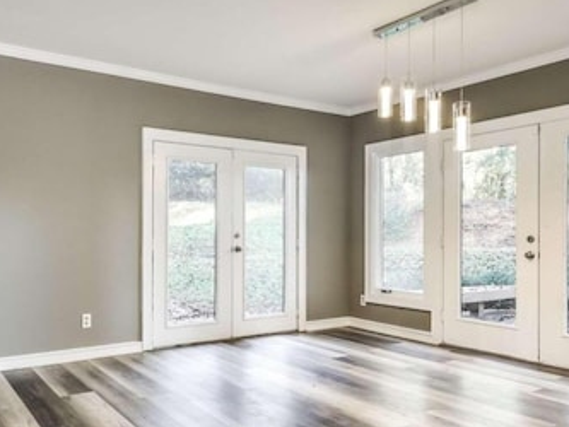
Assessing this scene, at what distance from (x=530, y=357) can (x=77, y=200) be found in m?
4.26

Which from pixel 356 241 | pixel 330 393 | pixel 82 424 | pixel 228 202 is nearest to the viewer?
pixel 82 424

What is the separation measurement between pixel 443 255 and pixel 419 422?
2659 millimetres

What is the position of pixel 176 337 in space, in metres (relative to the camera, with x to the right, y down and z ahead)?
(-1.09, 1.25, 5.02)

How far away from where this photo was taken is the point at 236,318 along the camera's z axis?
5.51 meters

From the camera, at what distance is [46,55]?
439 centimetres

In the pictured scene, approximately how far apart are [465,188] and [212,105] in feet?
8.82

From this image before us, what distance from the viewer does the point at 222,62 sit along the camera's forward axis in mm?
4772

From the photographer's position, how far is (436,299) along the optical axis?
18.0 feet

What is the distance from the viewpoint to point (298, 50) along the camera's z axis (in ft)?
14.8

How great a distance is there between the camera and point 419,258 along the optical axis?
575 cm

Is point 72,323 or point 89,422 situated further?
point 72,323

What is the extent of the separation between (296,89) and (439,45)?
1.68m

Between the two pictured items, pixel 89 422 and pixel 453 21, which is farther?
pixel 453 21

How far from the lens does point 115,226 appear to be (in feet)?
15.4

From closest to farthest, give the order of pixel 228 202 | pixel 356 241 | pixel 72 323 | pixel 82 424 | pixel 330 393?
pixel 82 424 < pixel 330 393 < pixel 72 323 < pixel 228 202 < pixel 356 241

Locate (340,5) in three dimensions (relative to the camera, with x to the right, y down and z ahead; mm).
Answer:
(361, -1378, 3679)

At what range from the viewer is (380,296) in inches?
241

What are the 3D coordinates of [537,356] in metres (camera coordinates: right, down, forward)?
(2.20, 1.27, 4.65)

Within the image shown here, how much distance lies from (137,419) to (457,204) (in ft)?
12.3

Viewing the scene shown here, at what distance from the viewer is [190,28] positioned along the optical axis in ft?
13.0

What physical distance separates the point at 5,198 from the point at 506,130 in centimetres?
444

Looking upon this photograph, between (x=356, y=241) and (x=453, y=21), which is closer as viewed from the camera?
(x=453, y=21)
